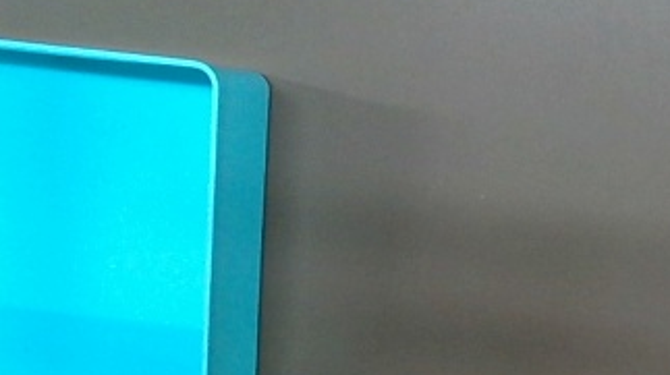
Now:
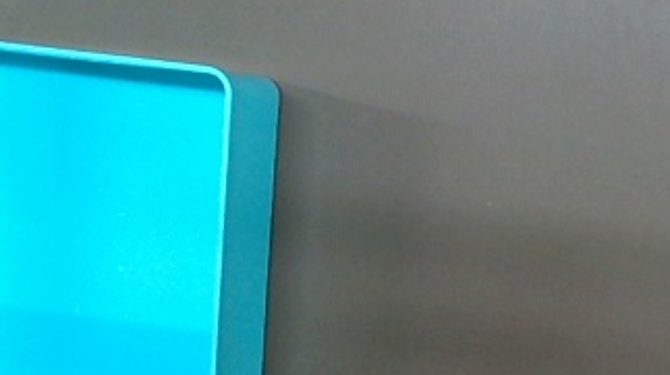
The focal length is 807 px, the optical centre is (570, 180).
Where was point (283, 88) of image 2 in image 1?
[272, 82]
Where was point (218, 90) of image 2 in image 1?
[206, 85]
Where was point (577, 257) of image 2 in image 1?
[572, 250]
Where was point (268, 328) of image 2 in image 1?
[262, 324]
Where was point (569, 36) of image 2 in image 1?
[561, 26]
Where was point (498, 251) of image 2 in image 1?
[492, 245]
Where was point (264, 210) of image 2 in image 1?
[255, 205]
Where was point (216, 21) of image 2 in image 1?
[205, 16]
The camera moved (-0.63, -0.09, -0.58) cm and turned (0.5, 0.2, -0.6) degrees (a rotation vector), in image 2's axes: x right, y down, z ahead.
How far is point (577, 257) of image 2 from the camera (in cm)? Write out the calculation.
Match in image 1: (572, 250)
Lens distortion: small
Corrected for the turn = (572, 250) rotated by (-0.5, -0.2, 0.6) degrees = (568, 257)
Shift in x = 568 - 577 = -9 px, too small to triangulate
Depth by eye ≈ 59.4 cm
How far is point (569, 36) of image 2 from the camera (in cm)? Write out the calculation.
Match in image 1: (561, 26)
Lens distortion: small
Corrected for the turn = (561, 26) rotated by (-0.5, -0.2, 0.6) degrees = (560, 33)
Shift in x = 560 - 569 = -9 px, too small to triangulate
Depth by eye ≈ 57.2 cm
